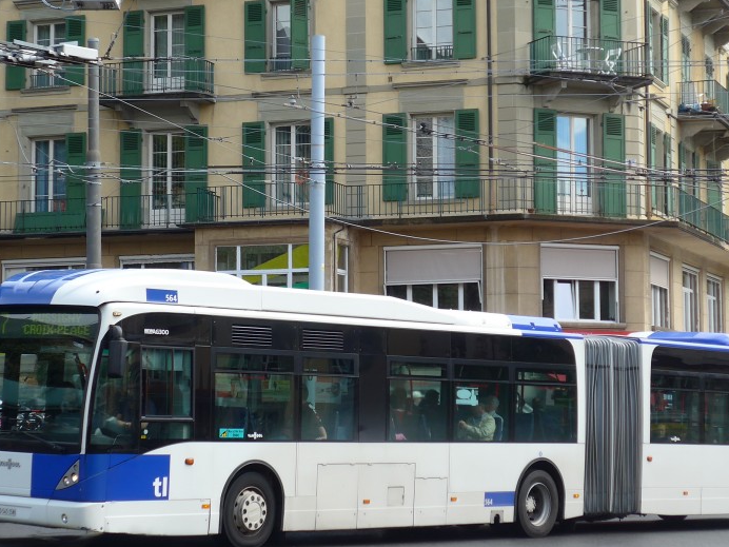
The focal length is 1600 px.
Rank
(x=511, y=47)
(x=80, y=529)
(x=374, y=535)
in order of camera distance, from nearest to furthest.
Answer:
1. (x=80, y=529)
2. (x=374, y=535)
3. (x=511, y=47)

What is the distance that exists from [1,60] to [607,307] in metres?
21.9

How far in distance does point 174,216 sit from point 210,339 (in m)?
23.6

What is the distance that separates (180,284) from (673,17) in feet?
95.3

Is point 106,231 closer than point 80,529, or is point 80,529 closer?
point 80,529

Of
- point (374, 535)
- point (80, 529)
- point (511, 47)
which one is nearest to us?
point (80, 529)

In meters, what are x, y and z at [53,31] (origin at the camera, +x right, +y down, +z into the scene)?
(-8.27, -6.44, 42.05)

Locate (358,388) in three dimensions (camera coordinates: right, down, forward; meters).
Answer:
(-0.07, 1.33, 18.65)

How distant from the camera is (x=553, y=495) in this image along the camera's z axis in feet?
70.4

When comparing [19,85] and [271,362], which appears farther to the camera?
[19,85]

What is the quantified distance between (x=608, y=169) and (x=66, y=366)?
80.7ft

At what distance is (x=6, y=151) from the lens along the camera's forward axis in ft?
139

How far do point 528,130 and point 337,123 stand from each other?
4689 mm

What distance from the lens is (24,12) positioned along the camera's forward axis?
42.2 meters

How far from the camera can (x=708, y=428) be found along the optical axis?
939 inches

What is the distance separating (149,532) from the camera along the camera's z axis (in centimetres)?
1606

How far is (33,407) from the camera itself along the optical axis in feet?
53.1

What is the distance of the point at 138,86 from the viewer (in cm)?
4067

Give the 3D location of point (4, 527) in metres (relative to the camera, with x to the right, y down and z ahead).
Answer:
(-4.48, 3.16, 19.89)

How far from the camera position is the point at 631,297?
129 feet

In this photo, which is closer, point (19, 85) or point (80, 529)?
point (80, 529)

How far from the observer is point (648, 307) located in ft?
130

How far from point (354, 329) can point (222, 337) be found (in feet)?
6.75
